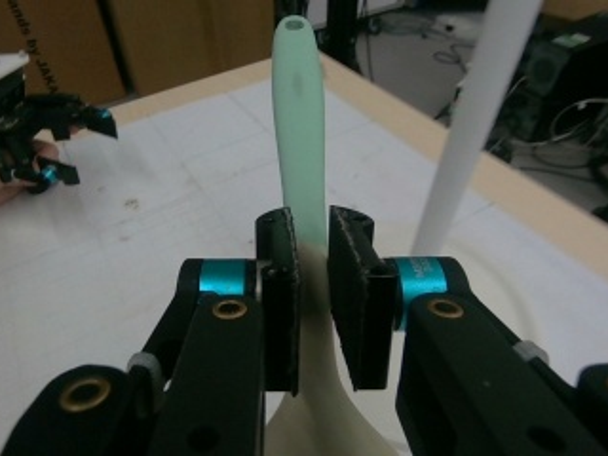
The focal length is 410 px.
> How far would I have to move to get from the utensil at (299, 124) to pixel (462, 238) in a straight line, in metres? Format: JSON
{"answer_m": 0.327}
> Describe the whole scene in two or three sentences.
A black two-fingered gripper with teal accents holds an upright utensil with a mint green handle and a pale lower part over a light-coloured tabletop. Another black gripper-like device, with part of a hand near it, is at the left edge, and a white pole-like object rises on the right. Cardboard boxes and a floor cluttered with cables and dark equipment are in the background.
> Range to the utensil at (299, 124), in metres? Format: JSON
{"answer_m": 0.125}
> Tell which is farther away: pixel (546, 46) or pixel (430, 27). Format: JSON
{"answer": "pixel (430, 27)"}
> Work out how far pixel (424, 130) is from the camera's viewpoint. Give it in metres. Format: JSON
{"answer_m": 0.568}
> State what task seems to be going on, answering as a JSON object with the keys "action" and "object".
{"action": "gripping", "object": "utensil with a mint green handle"}
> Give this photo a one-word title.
Grip
